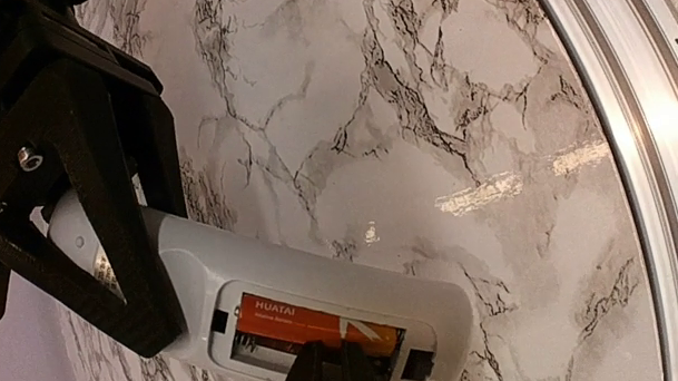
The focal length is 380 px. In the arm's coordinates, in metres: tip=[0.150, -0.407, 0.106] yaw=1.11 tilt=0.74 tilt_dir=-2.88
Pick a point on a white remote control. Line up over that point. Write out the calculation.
White remote control: pixel (300, 277)
Going straight down, the gripper lands at: (332, 357)
Gap right in the image ≈ -0.007 m
Gap up in the image ≈ 0.023 m
Image right, in the arm's axes = (cos(yaw), sin(yaw)) = (cos(1.11), sin(1.11)) = (0.445, 0.896)
Image up, in the arm's axes = (-sin(yaw), cos(yaw)) = (-0.896, 0.445)
Move = gap right × image right + gap up × image up = -0.007 × (0.445, 0.896) + 0.023 × (-0.896, 0.445) = (-0.024, 0.004) m
Target = tip + move = (0.150, -0.407) + (-0.024, 0.004) = (0.126, -0.403) m
Length of the move = √((-0.024)² + 0.004²) = 0.024 m
Lined up already (within 0.02 m)? 0.024 ≥ 0.02, so no
